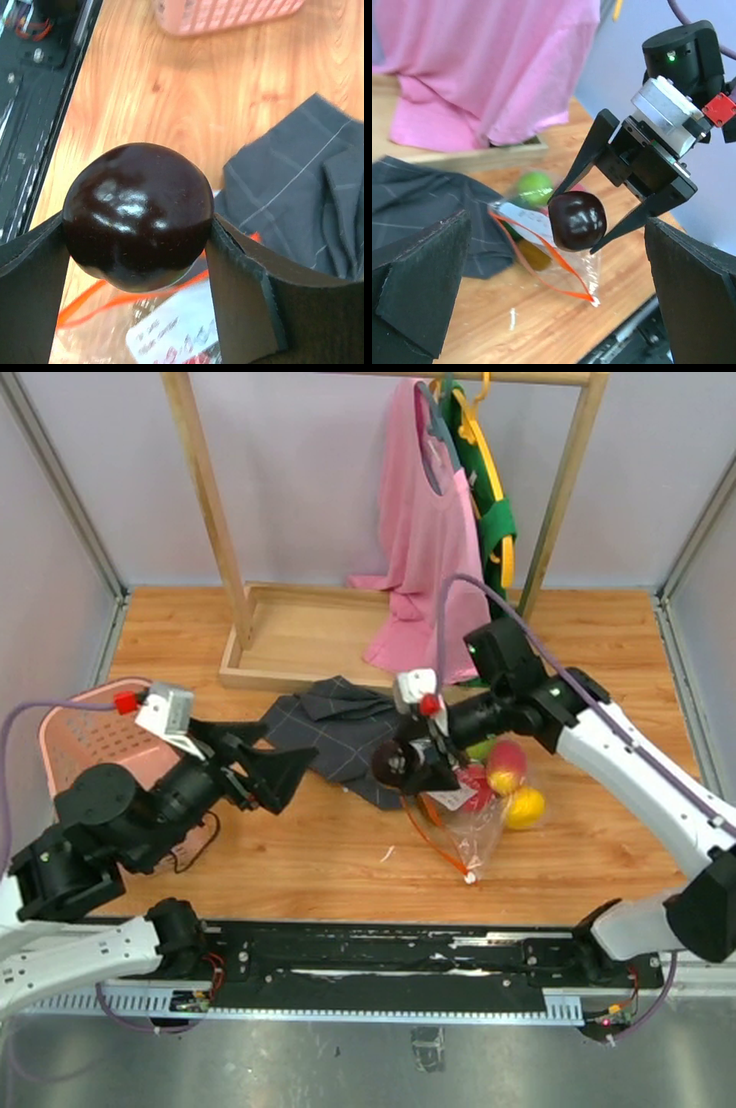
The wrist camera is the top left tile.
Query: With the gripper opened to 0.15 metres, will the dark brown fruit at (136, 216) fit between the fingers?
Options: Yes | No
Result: Yes
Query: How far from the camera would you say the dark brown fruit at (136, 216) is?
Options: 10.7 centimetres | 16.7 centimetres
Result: 10.7 centimetres
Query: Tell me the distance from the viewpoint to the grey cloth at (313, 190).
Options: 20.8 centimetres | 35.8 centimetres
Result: 35.8 centimetres
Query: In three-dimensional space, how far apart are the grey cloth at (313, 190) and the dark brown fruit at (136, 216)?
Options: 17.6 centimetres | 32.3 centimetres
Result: 32.3 centimetres
